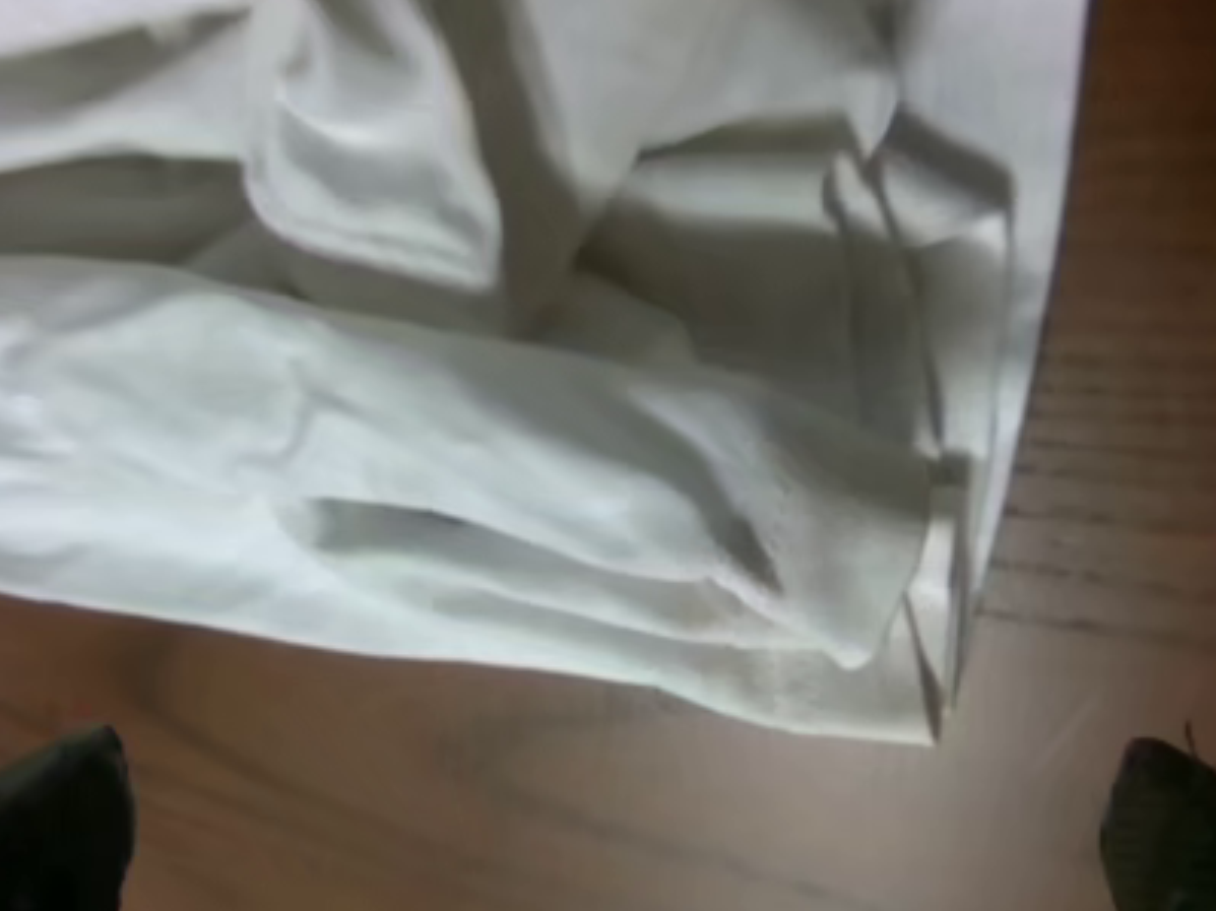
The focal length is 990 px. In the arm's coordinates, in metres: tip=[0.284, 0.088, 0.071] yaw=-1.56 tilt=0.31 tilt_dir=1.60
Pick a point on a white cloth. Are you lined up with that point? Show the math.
White cloth: pixel (361, 281)
Spot straight below the gripper: (772, 457)
Offset right in the image ~ -0.055 m
Offset up in the image ~ 0.035 m
Image right, in the arm's axes = (cos(yaw), sin(yaw)) = (cos(-1.56), sin(-1.56)) = (0.011, -1.000)
Image up, in the arm's axes = (-sin(yaw), cos(yaw)) = (1.000, 0.011)
Move = offset right * image right + offset up * image up = -0.055 * (0.011, -1.000) + 0.035 * (1.000, 0.011) = (0.034, 0.055) m
Goal = tip + move = (0.284, 0.088) + (0.034, 0.055) = (0.318, 0.143) m
Distance to move = sqrt(0.034**2 + 0.055**2) = 0.065 m
Lined up (within 0.02 m)? 0.065 >= 0.02, so no
